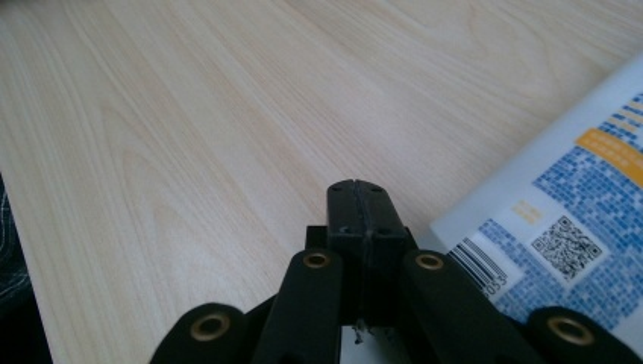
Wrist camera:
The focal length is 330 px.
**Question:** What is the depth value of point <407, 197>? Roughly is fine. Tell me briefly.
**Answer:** Point <407, 197> lies at roughly 0.13 meters from the camera.

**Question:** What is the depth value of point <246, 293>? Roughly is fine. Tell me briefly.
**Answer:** Point <246, 293> lies at roughly 0.13 meters from the camera.

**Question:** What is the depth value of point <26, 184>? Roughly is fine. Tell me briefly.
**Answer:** Point <26, 184> lies at roughly 0.18 meters from the camera.

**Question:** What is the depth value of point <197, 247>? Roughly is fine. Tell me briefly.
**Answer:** Point <197, 247> lies at roughly 0.15 meters from the camera.

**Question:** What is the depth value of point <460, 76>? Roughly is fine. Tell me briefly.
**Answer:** Point <460, 76> lies at roughly 0.15 meters from the camera.

